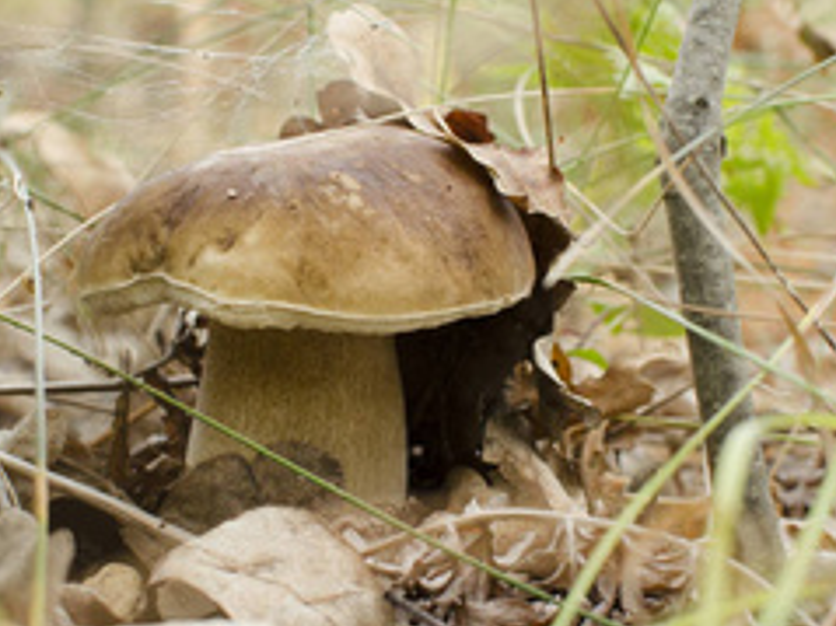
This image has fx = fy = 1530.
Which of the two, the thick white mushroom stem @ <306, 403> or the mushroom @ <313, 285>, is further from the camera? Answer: thick white mushroom stem
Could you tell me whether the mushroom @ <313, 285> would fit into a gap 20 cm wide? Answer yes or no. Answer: Yes
